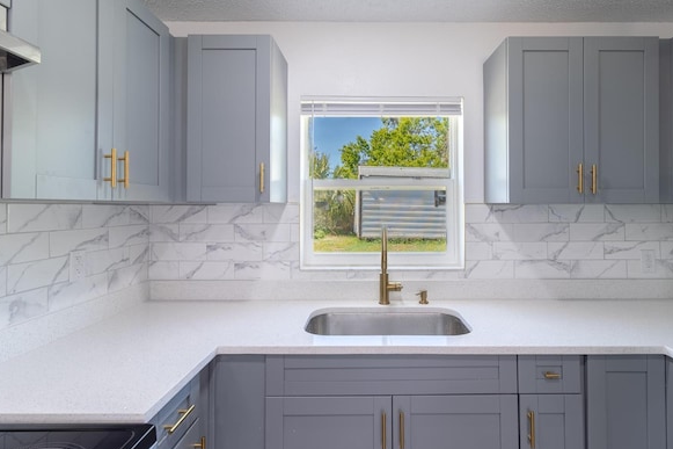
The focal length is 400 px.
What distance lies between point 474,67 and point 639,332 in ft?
4.88

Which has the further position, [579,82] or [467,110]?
[467,110]

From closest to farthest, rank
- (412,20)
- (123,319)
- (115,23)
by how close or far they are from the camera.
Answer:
(115,23)
(123,319)
(412,20)

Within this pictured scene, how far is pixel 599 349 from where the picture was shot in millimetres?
1409

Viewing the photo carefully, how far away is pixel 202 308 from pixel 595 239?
2.11m

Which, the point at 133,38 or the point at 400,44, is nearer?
the point at 133,38

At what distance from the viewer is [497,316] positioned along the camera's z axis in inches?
71.6

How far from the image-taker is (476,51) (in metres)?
2.17

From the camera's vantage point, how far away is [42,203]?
1451 mm

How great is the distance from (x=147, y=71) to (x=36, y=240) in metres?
0.76

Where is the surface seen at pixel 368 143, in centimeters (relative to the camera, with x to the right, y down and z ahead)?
(19, -46, 227)

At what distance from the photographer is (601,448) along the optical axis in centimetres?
142

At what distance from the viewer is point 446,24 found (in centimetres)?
216

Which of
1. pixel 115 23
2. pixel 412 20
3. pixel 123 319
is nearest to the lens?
pixel 115 23

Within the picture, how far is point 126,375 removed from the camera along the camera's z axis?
1.18 metres

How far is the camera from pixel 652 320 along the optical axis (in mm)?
1698

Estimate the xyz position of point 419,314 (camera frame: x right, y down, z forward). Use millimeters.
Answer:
(428, 463, 2025)

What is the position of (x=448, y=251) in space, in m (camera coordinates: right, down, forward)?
(0.64, 0.15, 2.25)

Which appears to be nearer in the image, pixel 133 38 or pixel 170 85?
pixel 133 38

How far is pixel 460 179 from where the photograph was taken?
221 centimetres

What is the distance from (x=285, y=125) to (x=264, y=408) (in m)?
1.37

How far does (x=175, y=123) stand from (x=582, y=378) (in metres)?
1.99

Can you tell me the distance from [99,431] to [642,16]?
2.93m
